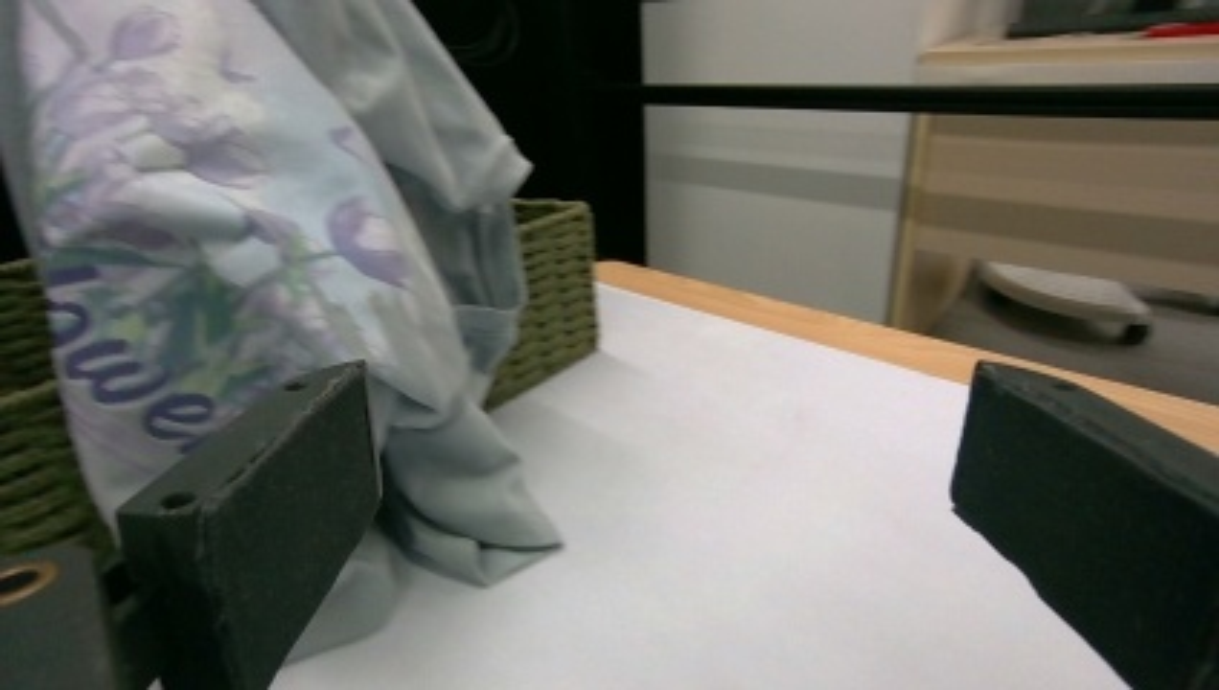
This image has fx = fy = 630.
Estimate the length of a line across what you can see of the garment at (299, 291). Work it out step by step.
Physical span: about 22.3 cm
Opposite edges: (47, 291), (524, 291)
Span in pixels = 524 - 47 = 477 px
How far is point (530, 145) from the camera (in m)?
1.657
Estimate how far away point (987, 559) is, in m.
0.287
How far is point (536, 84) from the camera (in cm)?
158.6
